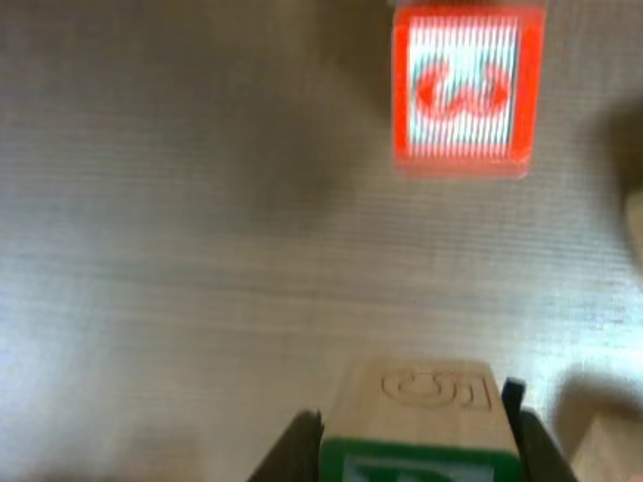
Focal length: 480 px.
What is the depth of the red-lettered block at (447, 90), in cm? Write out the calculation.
True span ≈ 2.9 cm
Edges: (394, 89), (537, 92)
Span in pixels = √((537 − 394)² + (92 − 89)²) = 143 px
Distance from the camera = focal length × true span ÷ span in pixels = 480 × 2.9 ÷ 143 = 9.7 cm
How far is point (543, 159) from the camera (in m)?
0.135
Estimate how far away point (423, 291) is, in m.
0.152
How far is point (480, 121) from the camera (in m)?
0.101
